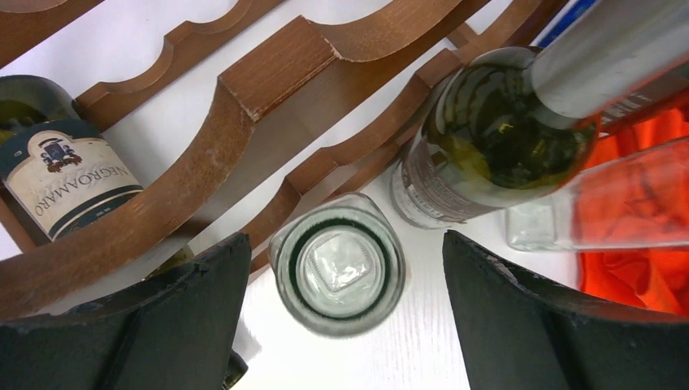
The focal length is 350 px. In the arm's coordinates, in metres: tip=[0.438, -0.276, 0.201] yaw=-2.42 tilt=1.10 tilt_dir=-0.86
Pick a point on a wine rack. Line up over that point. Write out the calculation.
Wine rack: pixel (319, 67)
Spot straight below the gripper: (345, 240)
Gap right in the image ≈ -0.007 m
Gap up in the image ≈ 0.034 m
Image right, in the arm's axes = (cos(yaw), sin(yaw)) = (cos(-2.42), sin(-2.42)) = (-0.751, -0.661)
Image up, in the arm's axes = (-sin(yaw), cos(yaw)) = (0.661, -0.751)
Move = gap right × image right + gap up × image up = -0.007 × (-0.751, -0.661) + 0.034 × (0.661, -0.751) = (0.028, -0.021) m
New position = tip + move = (0.438, -0.276) + (0.028, -0.021) = (0.466, -0.297) m
Length of the move = √(0.028² + (-0.021)²) = 0.035 m
Lined up to begin with (within 0.02 m)? 0.035 ≥ 0.02, so no
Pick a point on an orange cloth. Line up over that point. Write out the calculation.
Orange cloth: pixel (637, 278)
Spot straight below the gripper: (345, 240)
Gap right in the image ≈ 0.251 m
Gap up in the image ≈ -0.020 m
Image right, in the arm's axes = (cos(yaw), sin(yaw)) = (cos(-2.42), sin(-2.42)) = (-0.751, -0.661)
Image up, in the arm's axes = (-sin(yaw), cos(yaw)) = (0.661, -0.751)
Move = gap right × image right + gap up × image up = 0.251 × (-0.751, -0.661) + (-0.020) × (0.661, -0.751) = (-0.202, -0.151) m
New position = tip + move = (0.438, -0.276) + (-0.202, -0.151) = (0.236, -0.427) m
Length of the move = √((-0.202)² + (-0.151)²) = 0.252 m
Lined up to begin with (within 0.02 m)? 0.252 ≥ 0.02, so no
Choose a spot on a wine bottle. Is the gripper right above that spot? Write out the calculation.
Wine bottle: pixel (505, 138)
Spot straight below the gripper: (345, 240)
Gap right in the image ≈ 0.065 m
Gap up in the image ≈ 0.040 m
Image right, in the arm's axes = (cos(yaw), sin(yaw)) = (cos(-2.42), sin(-2.42)) = (-0.751, -0.661)
Image up, in the arm's axes = (-sin(yaw), cos(yaw)) = (0.661, -0.751)
Move = gap right × image right + gap up × image up = 0.065 × (-0.751, -0.661) + 0.040 × (0.661, -0.751) = (-0.022, -0.073) m
New position = tip + move = (0.438, -0.276) + (-0.022, -0.073) = (0.416, -0.349) m
Length of the move = √((-0.022)² + (-0.073)²) = 0.076 m
Lined up (within 0.02 m)? 0.076 ≥ 0.02, so no
